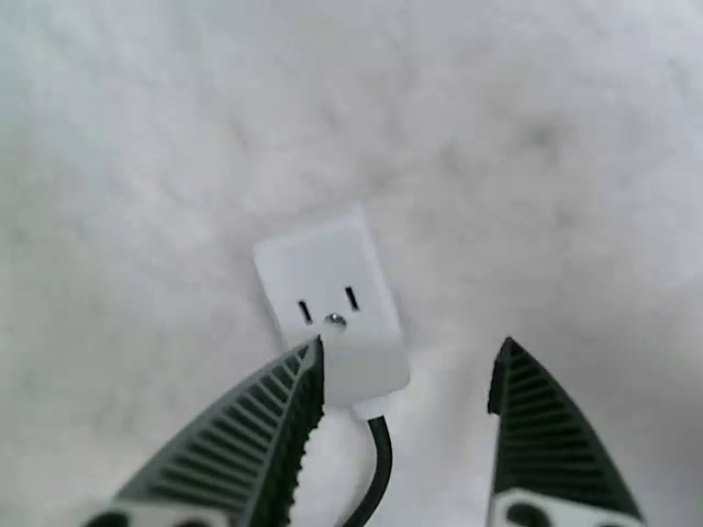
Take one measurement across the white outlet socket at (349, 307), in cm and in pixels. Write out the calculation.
Physical span ~ 3.3 cm
Endpoints: (281, 330), (391, 293)
Span in pixels = sqrt((391 - 281)**2 + (330 - 293)**2) = 116 px
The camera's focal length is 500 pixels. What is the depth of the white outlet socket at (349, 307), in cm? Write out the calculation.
Distance = focal length * physical span / span in pixels = 500 * 3.3 / 116 = 14.2 cm
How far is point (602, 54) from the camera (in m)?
0.117
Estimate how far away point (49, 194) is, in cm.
13.4
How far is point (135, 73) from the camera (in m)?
0.122
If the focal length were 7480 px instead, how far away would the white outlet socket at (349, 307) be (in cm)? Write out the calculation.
Distance = focal length * physical span / span in pixels = 7480 * 3.3 / 116 = 212.8 cm
